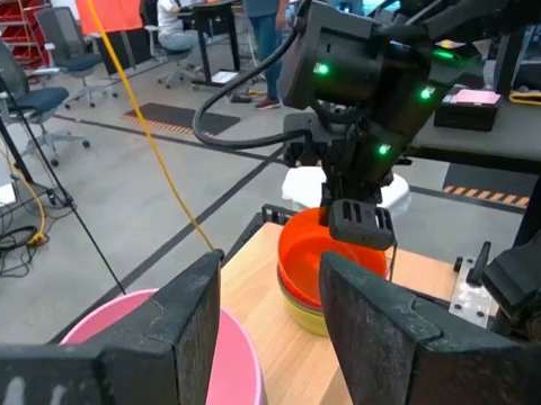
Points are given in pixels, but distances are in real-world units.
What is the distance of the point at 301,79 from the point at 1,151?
3.03 m

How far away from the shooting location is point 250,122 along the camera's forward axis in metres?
3.54

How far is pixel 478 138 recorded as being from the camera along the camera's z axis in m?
0.74

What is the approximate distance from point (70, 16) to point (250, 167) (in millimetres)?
3194

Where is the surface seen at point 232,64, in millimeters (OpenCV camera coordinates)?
(-477, -1717, 4520)

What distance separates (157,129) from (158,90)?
1.34 m

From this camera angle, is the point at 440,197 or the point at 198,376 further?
the point at 440,197

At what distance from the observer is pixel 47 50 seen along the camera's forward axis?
161.79 inches

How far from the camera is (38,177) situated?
2.79 m

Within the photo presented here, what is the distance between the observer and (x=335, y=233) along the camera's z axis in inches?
12.32

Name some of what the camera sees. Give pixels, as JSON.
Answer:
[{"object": "yellow bowl", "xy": [313, 315]}]

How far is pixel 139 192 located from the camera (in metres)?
2.62

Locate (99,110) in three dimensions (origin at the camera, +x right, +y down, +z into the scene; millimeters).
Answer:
(-2074, -1116, 4273)

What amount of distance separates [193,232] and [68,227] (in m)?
0.90

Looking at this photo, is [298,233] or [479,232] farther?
[479,232]

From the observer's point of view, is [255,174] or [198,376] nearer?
[198,376]

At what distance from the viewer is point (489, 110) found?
732 millimetres

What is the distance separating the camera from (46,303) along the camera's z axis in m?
1.78
